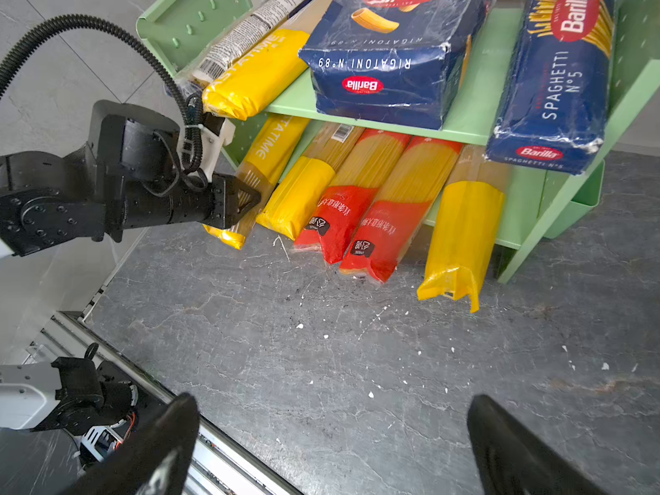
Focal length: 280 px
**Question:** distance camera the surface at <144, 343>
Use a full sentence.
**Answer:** The distance between the lens and the surface at <144, 343> is 56.1 cm.

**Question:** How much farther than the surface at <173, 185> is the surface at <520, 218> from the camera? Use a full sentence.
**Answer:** Along the optical axis, the surface at <520, 218> is offset behind the surface at <173, 185> by 5.5 cm.

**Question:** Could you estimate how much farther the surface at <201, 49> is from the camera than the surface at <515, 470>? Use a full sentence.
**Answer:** Compared with the surface at <515, 470>, the surface at <201, 49> is farther from the lens by 36.1 cm.

